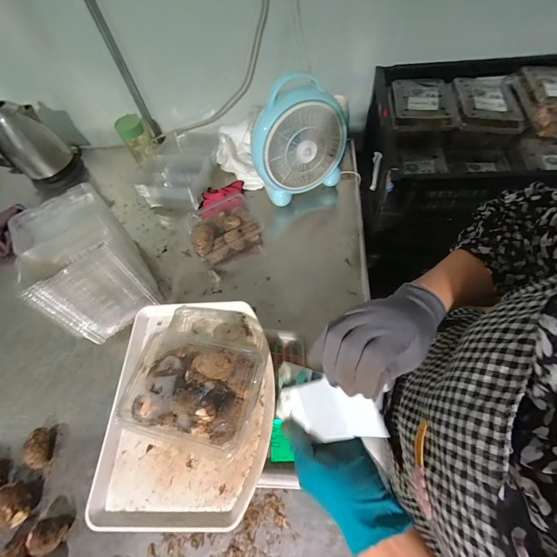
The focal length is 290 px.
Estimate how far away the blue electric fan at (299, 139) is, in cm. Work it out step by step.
Edge pixels: (287, 74), (287, 204)
Physical size: about 29.0 cm
Size in the image = 204 - 74 = 130 px
Distance from the camera = focal length * physical size / size in the image = 290 * 29.0 / 130 = 64.7 cm
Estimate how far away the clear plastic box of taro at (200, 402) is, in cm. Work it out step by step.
Edge pixels: (134, 371), (254, 410)
Physical size: about 16.9 cm
Size in the image = sqrt((254 - 134)^2 + (410 - 371)^2) = 126 px
Distance from the camera = focal length * physical size / size in the image = 290 * 16.9 / 126 = 38.9 cm
